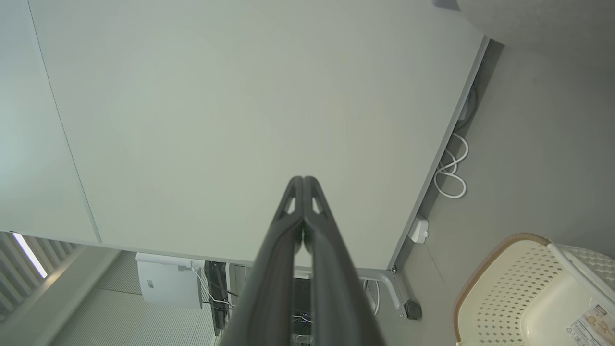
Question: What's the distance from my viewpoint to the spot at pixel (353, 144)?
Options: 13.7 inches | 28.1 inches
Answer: 28.1 inches

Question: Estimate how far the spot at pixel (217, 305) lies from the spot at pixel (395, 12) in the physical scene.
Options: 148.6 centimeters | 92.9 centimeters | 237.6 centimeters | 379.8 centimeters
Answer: 148.6 centimeters

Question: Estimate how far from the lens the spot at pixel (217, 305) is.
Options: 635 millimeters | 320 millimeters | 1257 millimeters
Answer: 1257 millimeters

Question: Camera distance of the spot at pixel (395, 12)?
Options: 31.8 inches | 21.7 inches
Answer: 21.7 inches

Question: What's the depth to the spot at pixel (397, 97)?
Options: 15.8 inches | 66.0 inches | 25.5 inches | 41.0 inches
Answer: 25.5 inches

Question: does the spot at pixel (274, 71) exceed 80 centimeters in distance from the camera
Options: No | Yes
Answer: No

